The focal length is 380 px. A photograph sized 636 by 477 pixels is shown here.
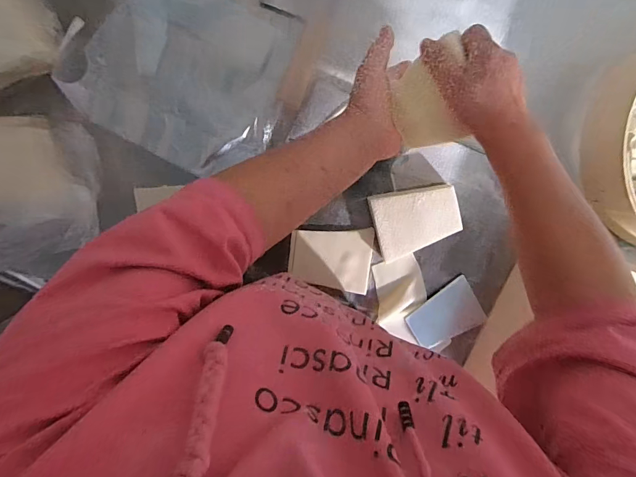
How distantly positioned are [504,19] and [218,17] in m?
0.382

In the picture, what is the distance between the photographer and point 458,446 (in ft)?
0.763

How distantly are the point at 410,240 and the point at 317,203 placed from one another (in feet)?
0.644

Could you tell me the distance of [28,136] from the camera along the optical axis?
46.8cm

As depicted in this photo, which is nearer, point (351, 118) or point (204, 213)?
point (204, 213)

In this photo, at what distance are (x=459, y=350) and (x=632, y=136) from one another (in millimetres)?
396

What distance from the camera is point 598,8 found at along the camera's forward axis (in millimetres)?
495

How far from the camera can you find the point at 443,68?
34.5 cm

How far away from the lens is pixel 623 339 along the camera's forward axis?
10.50 inches

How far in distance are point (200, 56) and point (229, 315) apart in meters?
0.364

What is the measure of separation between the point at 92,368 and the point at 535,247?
1.092ft

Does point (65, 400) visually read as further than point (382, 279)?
No

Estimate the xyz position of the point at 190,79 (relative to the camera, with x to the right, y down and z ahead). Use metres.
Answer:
(-0.162, -0.205, 0.487)

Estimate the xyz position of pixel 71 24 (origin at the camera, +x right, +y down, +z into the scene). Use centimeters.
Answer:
(-29.4, -25.7, 45.7)

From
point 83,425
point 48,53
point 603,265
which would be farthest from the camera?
point 48,53

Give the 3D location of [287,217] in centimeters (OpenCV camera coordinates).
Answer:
(-2.7, -2.0, 34.7)

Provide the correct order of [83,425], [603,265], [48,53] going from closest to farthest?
[83,425]
[603,265]
[48,53]

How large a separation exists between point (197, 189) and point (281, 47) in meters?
0.268

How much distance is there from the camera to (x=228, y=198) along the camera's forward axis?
31.8 cm

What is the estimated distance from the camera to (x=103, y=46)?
18.81 inches

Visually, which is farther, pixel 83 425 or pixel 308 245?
pixel 308 245

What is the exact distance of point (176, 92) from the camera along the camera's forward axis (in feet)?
1.607

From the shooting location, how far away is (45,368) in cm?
20.1
